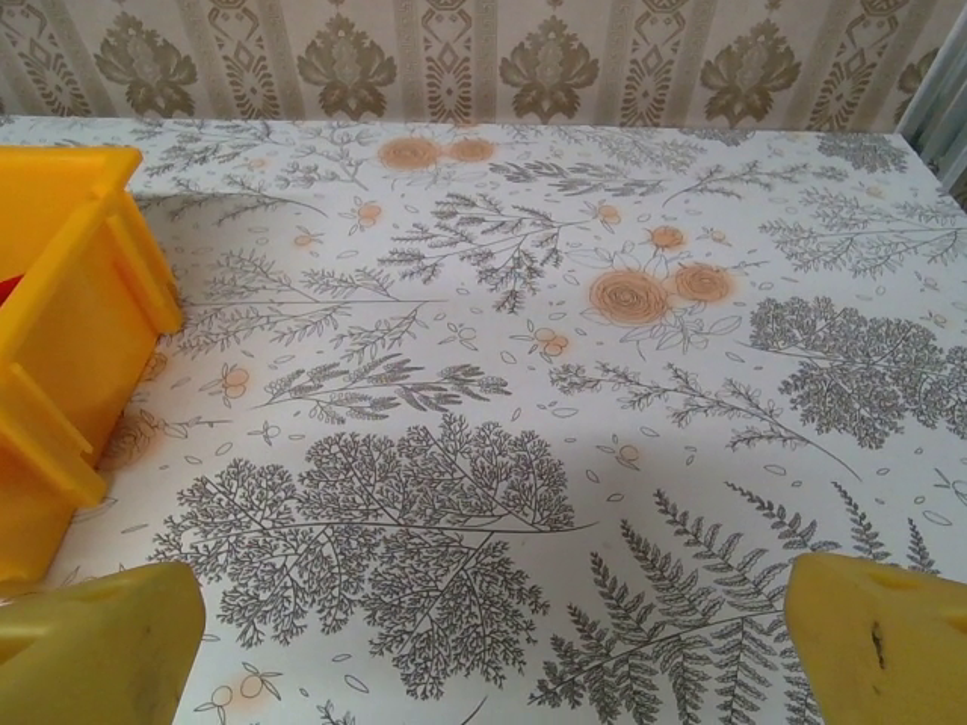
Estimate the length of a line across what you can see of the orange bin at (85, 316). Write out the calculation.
Real size ≈ 14.3 cm
Edges: (90, 148), (90, 505)
Apparent size = 505 - 148 = 357 px
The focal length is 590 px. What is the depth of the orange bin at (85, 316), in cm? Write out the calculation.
Depth = focal length × real size / apparent size = 590 × 14.3 / 357 = 23.6 cm
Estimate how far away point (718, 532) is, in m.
0.221
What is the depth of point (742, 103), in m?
0.428
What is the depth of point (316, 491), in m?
0.230
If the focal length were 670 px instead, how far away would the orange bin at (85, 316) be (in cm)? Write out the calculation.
Depth = focal length × real size / apparent size = 670 × 14.3 / 357 = 26.8 cm
